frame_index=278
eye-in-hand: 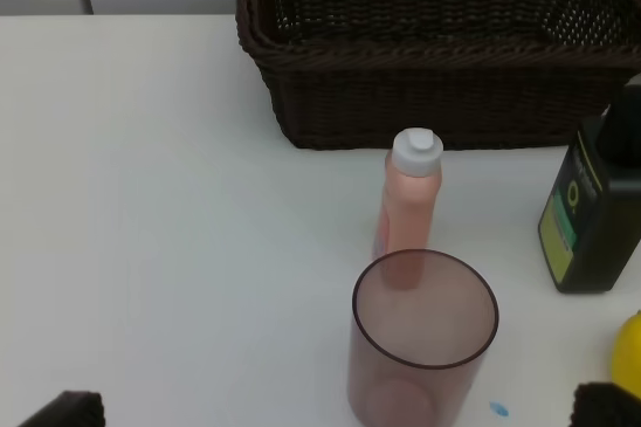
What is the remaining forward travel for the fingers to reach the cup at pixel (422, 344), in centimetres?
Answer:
22.3 centimeters.
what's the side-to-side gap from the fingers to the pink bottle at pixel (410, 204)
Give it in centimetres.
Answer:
Right 5.0 centimeters.
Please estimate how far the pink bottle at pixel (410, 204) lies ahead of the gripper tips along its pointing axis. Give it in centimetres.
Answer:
27.5 centimeters.
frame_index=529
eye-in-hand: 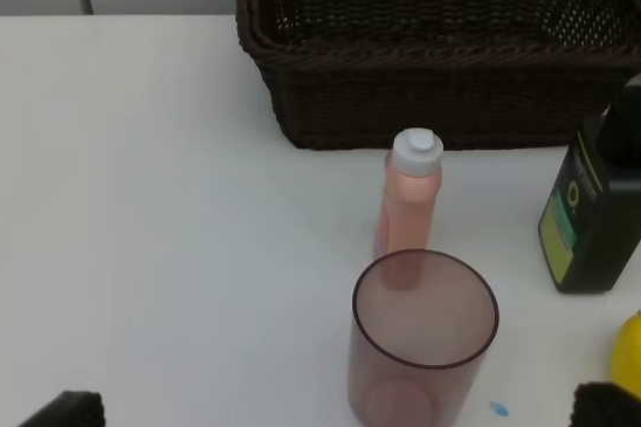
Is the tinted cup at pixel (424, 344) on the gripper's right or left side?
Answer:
Right.
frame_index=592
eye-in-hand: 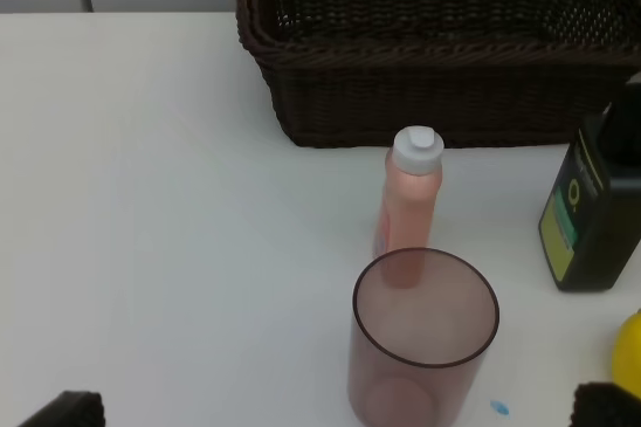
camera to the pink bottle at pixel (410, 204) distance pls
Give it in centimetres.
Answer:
40.3 centimeters.
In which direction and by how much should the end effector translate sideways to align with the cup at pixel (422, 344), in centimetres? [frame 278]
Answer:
Right 5.3 centimeters.
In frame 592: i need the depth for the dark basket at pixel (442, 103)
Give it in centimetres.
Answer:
52.4 centimeters.
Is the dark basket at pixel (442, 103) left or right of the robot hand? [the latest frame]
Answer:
Right.
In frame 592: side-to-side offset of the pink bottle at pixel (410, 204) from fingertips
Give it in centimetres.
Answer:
Right 5.1 centimeters.
